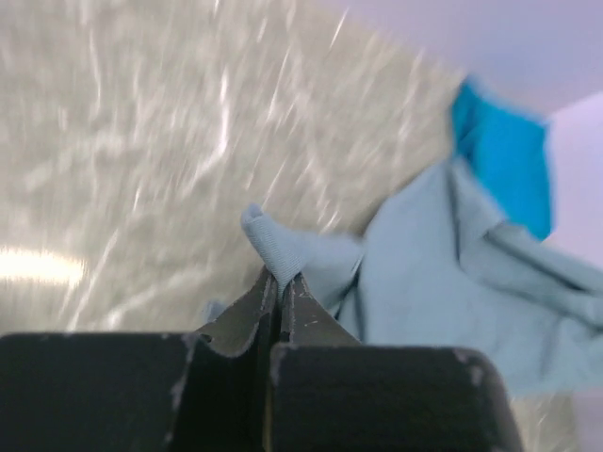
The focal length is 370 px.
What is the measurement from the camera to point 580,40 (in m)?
0.565

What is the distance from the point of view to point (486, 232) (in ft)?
1.490

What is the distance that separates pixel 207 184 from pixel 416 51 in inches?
17.21

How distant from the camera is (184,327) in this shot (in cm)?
33.7

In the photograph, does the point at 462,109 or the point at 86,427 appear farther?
the point at 462,109

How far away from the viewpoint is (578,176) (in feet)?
2.276

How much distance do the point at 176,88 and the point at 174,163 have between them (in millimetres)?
83

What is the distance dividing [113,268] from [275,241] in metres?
0.248

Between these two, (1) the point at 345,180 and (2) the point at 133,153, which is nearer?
(2) the point at 133,153

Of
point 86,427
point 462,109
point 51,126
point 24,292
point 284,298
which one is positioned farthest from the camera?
point 462,109

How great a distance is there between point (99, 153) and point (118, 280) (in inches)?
4.57

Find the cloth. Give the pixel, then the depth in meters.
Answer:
(268, 240), 0.126 meters

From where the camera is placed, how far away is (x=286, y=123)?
44.3 cm

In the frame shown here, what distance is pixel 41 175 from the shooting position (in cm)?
30.7

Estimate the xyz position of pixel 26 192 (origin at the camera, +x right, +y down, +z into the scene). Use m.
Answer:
(-0.224, -0.029, 0.299)

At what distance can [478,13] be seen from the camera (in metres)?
0.527

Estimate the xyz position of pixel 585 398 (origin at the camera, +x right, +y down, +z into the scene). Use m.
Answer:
(0.478, 0.286, 0.612)

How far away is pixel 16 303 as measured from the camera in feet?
0.921
